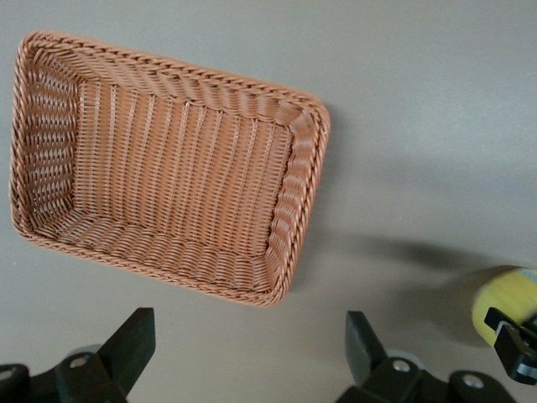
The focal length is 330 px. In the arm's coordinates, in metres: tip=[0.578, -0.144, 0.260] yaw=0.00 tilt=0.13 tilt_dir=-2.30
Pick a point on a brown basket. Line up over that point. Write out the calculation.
Brown basket: pixel (166, 170)
Spot straight below the gripper: (278, 221)
Error right in the image ≈ -0.145 m
Error up in the image ≈ 0.062 m
Image right, in the arm's axes = (cos(yaw), sin(yaw)) = (cos(0.00), sin(0.00)) = (1.000, 0.000)
Image up, in the arm's axes = (-sin(yaw), cos(yaw)) = (0.000, 1.000)
Move = error right × image right + error up × image up = -0.145 × (1.000, 0.000) + 0.062 × (0.000, 1.000) = (-0.145, 0.062) m
New position = tip + move = (0.578, -0.144) + (-0.145, 0.062) = (0.433, -0.082) m
Distance to move = √((-0.145)² + 0.062²) = 0.158 m
Lined up before the move (within 0.02 m)? 0.158 ≥ 0.02, so no
